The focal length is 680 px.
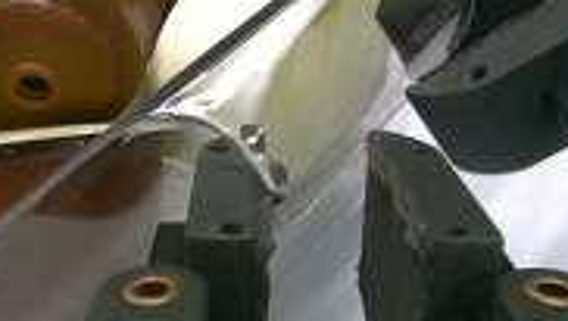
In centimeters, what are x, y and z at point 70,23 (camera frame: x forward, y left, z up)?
(10.5, 3.3, 2.1)

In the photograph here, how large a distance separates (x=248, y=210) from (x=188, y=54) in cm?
4.7

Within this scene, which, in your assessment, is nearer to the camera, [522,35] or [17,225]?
[17,225]

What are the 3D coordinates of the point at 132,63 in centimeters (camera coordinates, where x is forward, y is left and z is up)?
(11.3, 2.5, 1.6)

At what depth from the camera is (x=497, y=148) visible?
11.3 centimetres

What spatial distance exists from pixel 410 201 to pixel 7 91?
0.065 metres

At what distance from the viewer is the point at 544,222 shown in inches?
8.51

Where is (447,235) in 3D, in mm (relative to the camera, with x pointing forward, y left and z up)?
(75, -18, -8)

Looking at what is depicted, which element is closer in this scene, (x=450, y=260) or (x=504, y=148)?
(x=450, y=260)

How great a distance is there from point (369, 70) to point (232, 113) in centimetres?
3.4

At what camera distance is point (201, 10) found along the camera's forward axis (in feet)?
0.405

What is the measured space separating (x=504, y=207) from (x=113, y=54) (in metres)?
0.151

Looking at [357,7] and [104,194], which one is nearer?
[104,194]

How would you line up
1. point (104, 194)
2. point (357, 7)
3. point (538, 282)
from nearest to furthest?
point (538, 282) → point (104, 194) → point (357, 7)

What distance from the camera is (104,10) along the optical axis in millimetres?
108

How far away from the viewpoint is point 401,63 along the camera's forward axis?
133 mm

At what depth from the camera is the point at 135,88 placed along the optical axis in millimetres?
114

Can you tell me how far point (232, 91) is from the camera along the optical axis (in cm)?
10.1

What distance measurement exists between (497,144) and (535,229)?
11.3 cm

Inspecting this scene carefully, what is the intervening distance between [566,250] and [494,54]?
0.122m

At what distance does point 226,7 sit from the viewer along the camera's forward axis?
0.122 meters

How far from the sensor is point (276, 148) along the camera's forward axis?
10.6cm

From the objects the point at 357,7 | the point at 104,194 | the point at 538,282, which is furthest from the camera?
the point at 357,7
